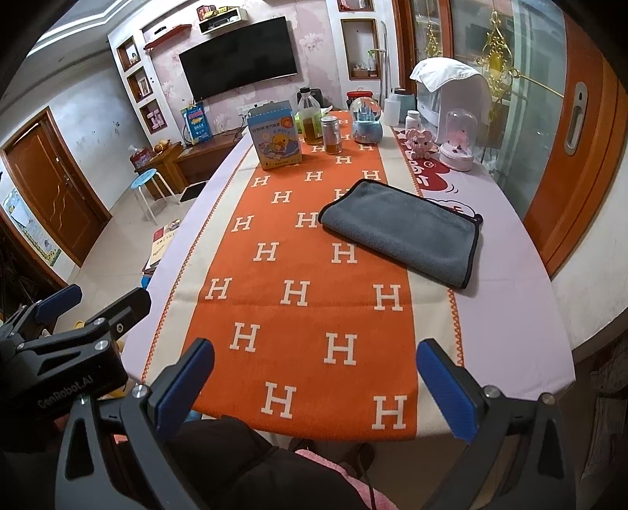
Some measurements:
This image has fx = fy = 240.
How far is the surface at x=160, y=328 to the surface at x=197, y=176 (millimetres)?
That's roughly 2390 millimetres.
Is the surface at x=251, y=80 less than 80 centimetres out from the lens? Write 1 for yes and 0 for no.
0
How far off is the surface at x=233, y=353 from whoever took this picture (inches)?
That's 13.5 inches.
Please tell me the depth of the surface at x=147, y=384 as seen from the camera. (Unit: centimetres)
Roughly 31.9 centimetres from the viewpoint.
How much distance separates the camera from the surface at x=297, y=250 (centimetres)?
44.8 centimetres.
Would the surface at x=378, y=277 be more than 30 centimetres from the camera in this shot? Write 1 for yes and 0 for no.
1
